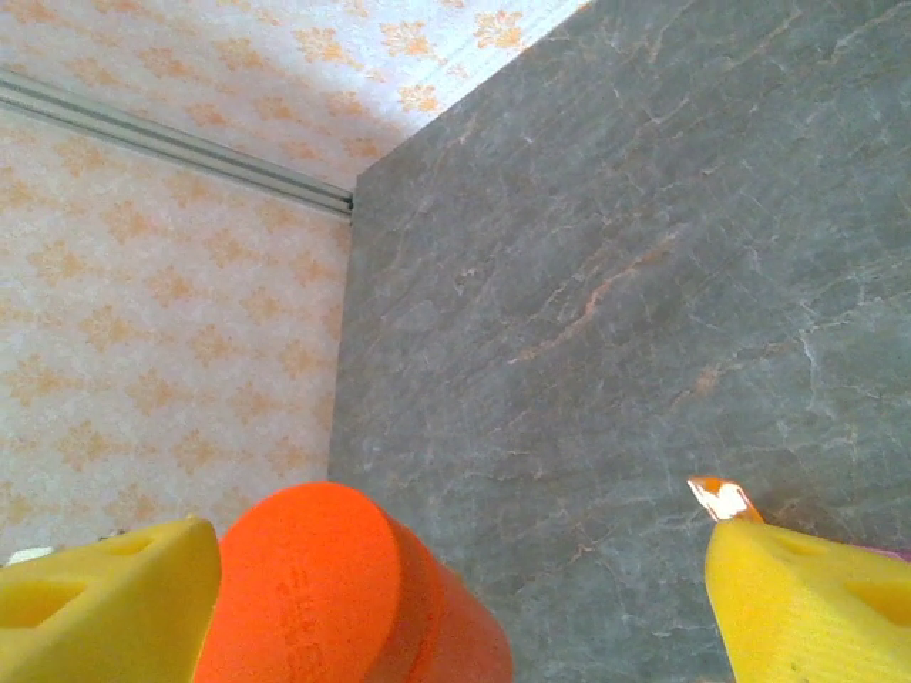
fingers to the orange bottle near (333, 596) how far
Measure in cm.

3.4 centimeters

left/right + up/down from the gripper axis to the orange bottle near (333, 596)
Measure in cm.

2.6 centimeters to the left and 2.1 centimeters down

